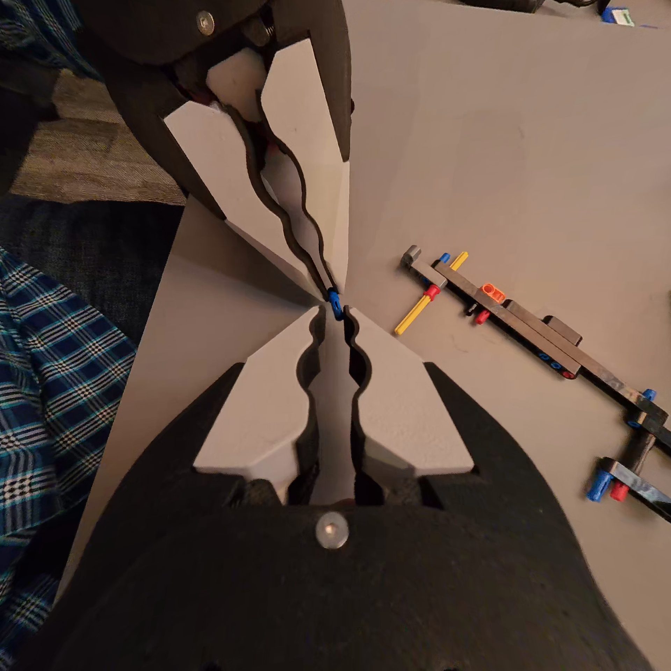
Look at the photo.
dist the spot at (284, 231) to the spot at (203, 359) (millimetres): 87
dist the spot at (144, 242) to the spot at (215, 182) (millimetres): 131
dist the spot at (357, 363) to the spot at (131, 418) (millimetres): 133
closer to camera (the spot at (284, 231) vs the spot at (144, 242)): spot at (284, 231)
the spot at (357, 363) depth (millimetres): 103
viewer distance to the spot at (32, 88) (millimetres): 1072
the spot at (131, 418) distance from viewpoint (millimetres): 152
